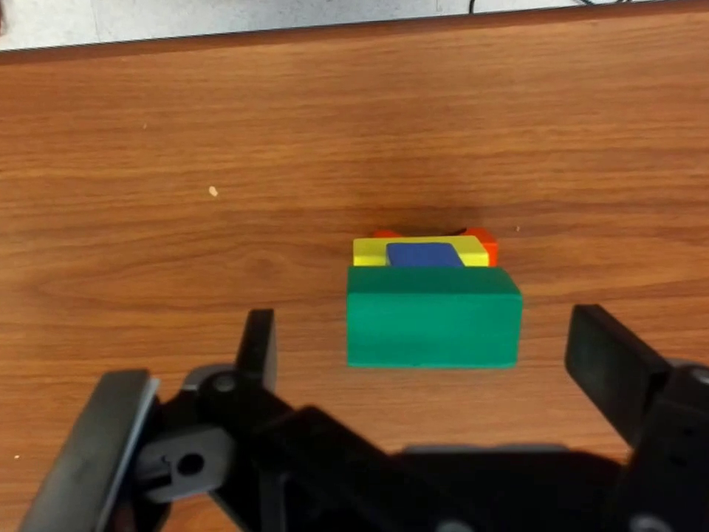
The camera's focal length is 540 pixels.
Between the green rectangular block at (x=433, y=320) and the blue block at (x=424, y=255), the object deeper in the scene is the blue block.
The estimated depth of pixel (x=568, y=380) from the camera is 343 mm.
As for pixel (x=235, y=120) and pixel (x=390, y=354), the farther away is pixel (x=235, y=120).
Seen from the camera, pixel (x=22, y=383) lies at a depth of 345 mm.
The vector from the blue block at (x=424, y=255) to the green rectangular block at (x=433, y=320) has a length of 48 mm.
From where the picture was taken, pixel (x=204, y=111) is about 290 mm away.
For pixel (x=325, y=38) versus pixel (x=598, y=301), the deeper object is pixel (x=598, y=301).
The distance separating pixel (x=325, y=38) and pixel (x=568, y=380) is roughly 248 mm.
